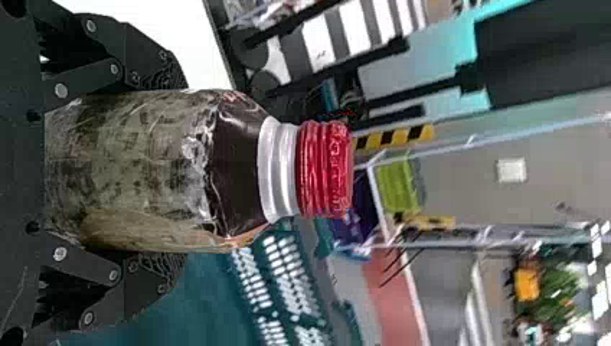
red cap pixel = 324,169
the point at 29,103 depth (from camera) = 8.5 centimeters.
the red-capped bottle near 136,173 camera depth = 11.8 centimeters.
